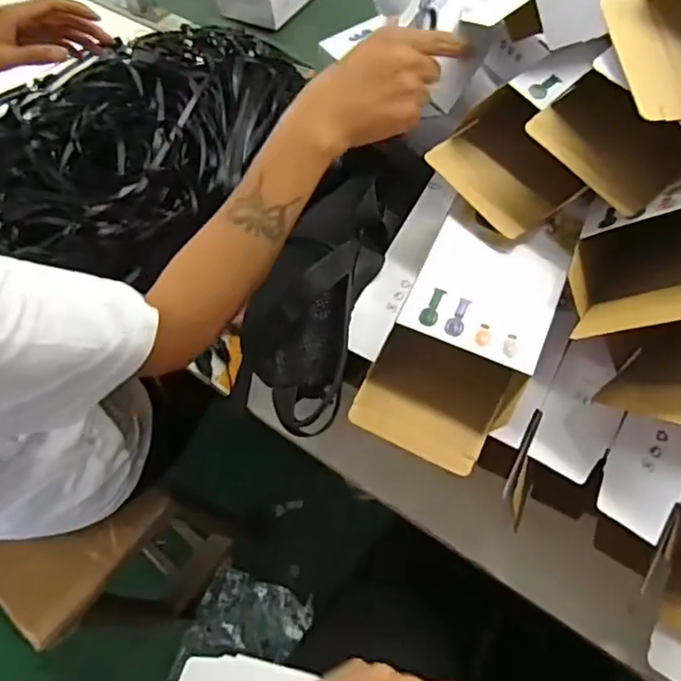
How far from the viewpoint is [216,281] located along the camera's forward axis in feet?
1.380

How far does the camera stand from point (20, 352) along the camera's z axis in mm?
370

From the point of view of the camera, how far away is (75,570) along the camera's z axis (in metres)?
0.731

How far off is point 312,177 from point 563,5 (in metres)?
0.208

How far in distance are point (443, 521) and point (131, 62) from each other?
1.900 feet

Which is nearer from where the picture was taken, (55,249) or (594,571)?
(594,571)

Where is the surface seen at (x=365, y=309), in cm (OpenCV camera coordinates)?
(2.0, -2.8, 46.4)

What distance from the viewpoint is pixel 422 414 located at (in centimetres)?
43.2

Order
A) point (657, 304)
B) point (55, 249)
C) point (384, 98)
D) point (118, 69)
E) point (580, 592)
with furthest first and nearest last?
point (118, 69), point (55, 249), point (580, 592), point (384, 98), point (657, 304)

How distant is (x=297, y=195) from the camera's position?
0.422 meters

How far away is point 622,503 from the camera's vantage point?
399 millimetres

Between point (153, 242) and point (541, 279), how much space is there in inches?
14.75

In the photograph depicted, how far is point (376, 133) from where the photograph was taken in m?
0.411

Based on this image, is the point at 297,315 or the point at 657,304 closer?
the point at 657,304

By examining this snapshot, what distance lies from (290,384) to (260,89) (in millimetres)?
349

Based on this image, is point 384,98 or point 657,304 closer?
point 657,304

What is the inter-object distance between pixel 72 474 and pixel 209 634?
23.21 inches

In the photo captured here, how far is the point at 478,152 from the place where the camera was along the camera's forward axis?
43.3 cm

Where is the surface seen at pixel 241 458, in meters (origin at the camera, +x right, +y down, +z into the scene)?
(-0.194, 0.223, 1.223)

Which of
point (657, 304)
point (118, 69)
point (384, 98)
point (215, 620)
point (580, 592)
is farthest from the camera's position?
point (215, 620)

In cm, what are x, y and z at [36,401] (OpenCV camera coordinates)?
(-20.4, 3.7, 41.8)

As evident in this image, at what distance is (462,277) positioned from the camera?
413 millimetres

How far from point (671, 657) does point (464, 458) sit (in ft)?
0.593
